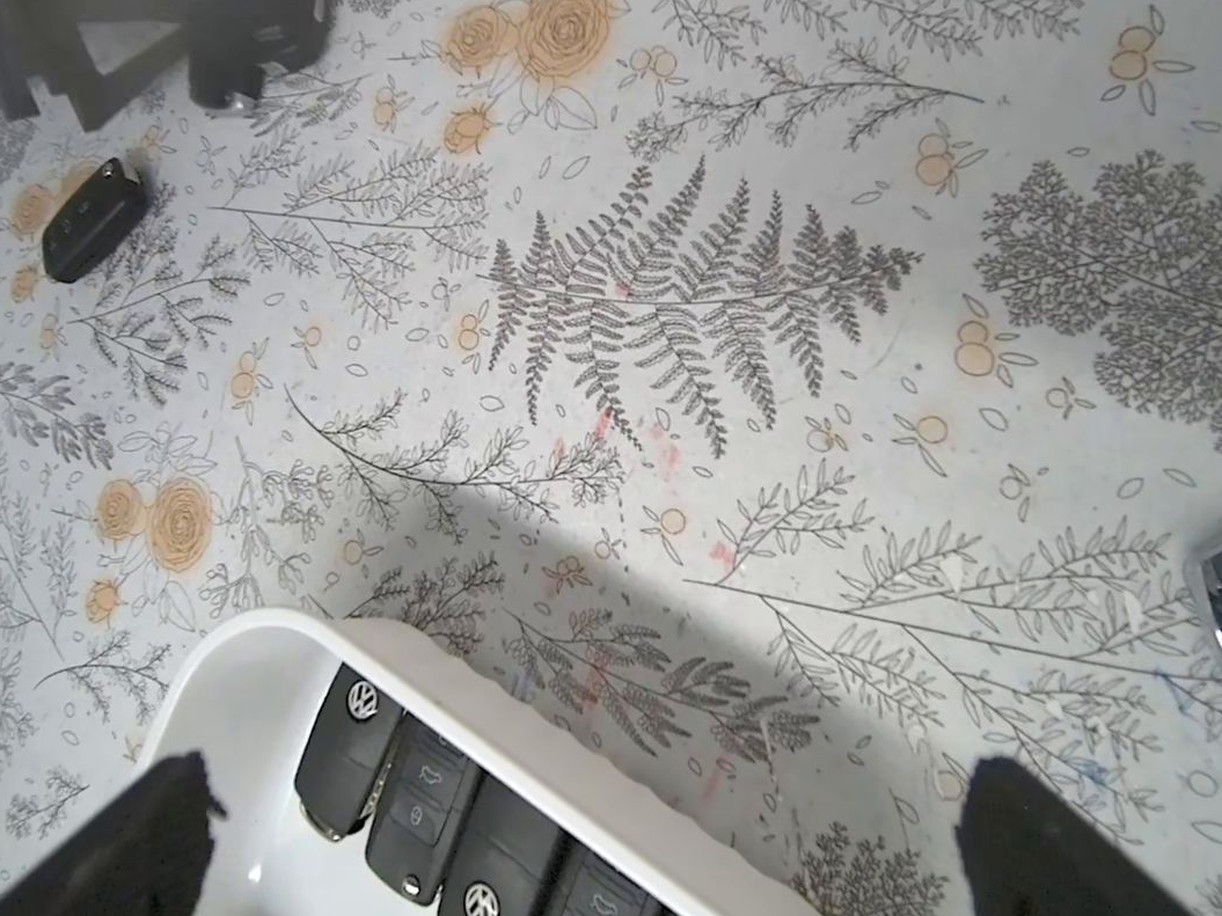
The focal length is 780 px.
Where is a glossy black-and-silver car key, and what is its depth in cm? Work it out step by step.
Pixel: (514, 841)
Endpoints: (450, 860), (546, 895)
Span in pixels = √((546 − 450)² + (895 − 860)²) = 102 px
Real span ≈ 3.4 cm
Distance = focal length × real span ÷ span in pixels = 780 × 3.4 ÷ 102 = 26.0 cm
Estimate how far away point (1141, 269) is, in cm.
23.0
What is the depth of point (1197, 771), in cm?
20.8
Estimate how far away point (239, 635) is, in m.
0.255
